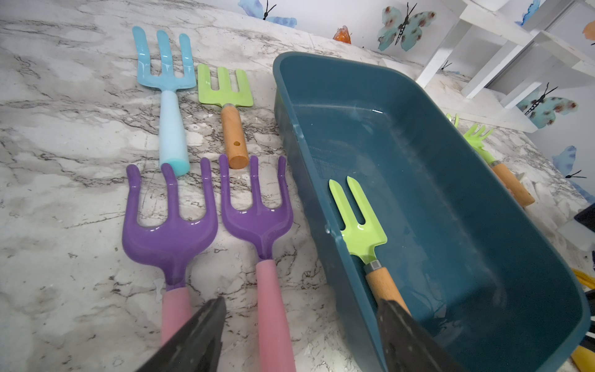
Looking at the gripper, is the green hand rake at pixel x=354, y=224 off to its left or its right?
Answer:
right
Test item: indicate whether the teal storage box at pixel x=434, y=192 is located left or right of the gripper.
Answer:
right
How far does the hand need to go straight ahead to be even with the teal storage box at pixel x=434, y=192, in centimeters?
Answer:
20.6
